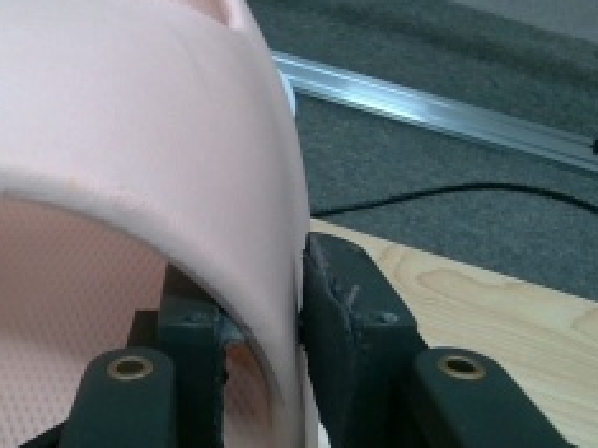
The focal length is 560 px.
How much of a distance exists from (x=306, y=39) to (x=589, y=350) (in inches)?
42.25

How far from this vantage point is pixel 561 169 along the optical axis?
1.238 metres

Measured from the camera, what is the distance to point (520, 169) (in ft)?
4.006

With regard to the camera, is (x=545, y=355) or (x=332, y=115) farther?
(x=332, y=115)

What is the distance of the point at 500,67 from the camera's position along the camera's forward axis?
1335 mm

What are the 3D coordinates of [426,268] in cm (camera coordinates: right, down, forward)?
(7.5, 2.7, 34.9)

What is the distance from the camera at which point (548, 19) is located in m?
1.420

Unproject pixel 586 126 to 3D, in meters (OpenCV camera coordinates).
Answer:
(0.610, -0.209, 1.300)

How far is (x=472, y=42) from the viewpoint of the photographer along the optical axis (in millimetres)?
1356

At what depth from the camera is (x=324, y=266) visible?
0.310ft

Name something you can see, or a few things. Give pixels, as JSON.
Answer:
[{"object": "pink slipper", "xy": [11, 189]}]

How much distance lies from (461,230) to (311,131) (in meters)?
0.358

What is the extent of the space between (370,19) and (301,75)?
0.250 metres

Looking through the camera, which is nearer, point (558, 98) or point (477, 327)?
point (477, 327)

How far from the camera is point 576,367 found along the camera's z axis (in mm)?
336

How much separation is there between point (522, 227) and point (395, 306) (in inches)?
45.42

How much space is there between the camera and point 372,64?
1281 mm

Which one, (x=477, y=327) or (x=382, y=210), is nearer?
(x=477, y=327)
